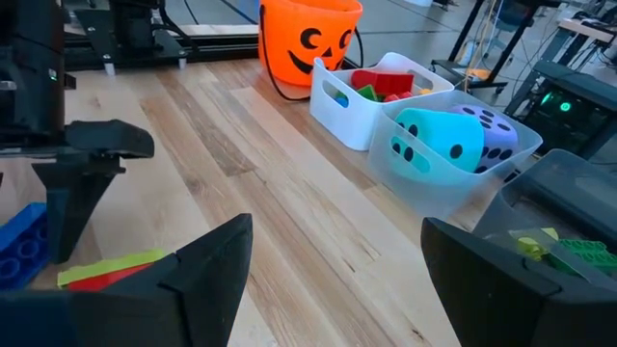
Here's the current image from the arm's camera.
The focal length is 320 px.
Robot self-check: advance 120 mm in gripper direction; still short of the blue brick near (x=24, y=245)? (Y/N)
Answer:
N
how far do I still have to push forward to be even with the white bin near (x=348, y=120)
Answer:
Estimated 322 mm.
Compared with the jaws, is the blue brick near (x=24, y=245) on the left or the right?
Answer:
Looks like left.
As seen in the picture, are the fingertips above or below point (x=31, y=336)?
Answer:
In the picture, the fingertips are above point (x=31, y=336).
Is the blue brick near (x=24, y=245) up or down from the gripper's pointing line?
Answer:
Go down.
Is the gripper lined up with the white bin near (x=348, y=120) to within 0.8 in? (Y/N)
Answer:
N
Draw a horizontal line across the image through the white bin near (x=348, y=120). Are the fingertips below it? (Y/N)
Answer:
Y.
